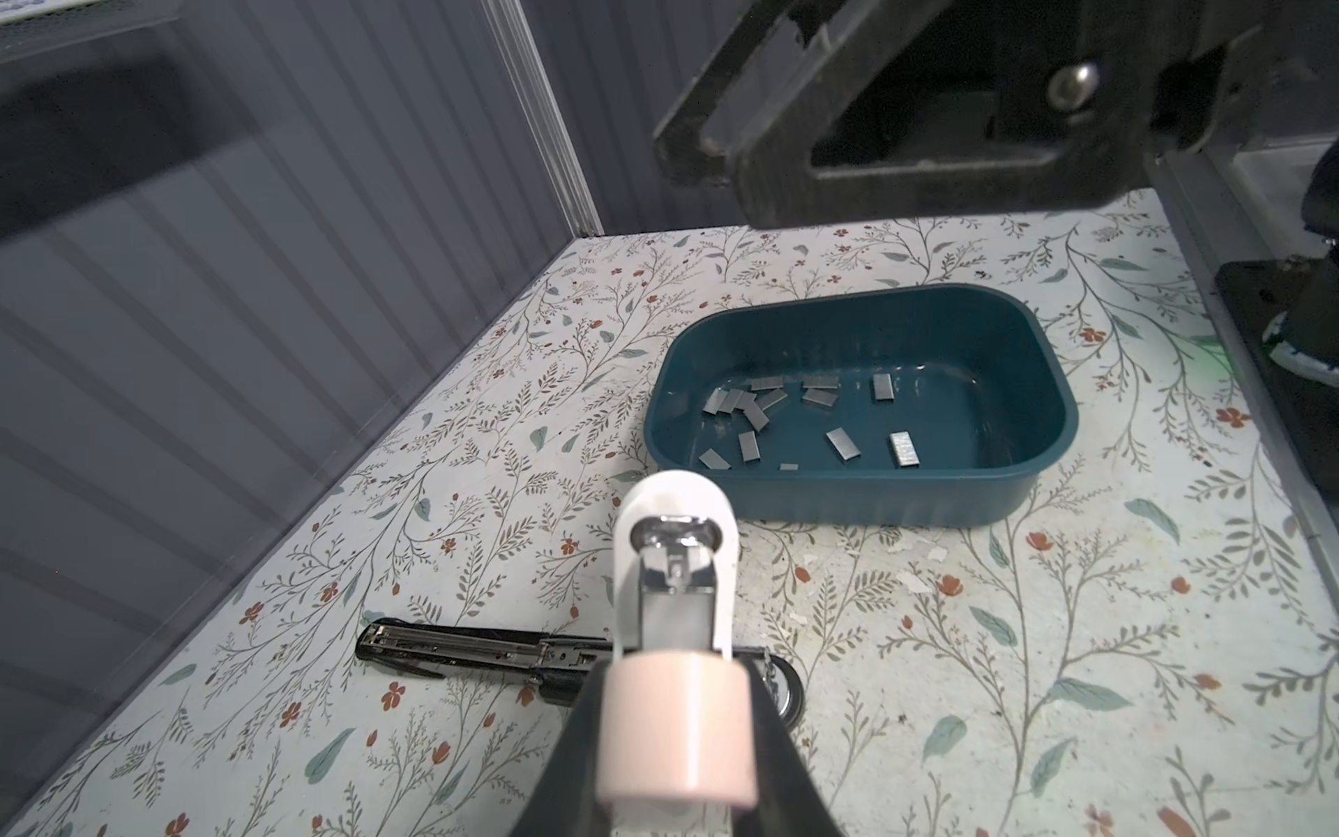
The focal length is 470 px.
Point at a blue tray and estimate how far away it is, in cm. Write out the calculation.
Pixel: (983, 405)
Opposite edges: (861, 293), (861, 524)
Apparent span = 524 - 293 = 231 px
Real span ≈ 16.8 cm
Distance from the camera = focal length · real span / apparent span = 470 · 16.8 / 231 = 34.2 cm
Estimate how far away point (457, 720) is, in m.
0.291
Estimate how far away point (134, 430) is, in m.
0.392
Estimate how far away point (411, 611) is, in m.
0.357
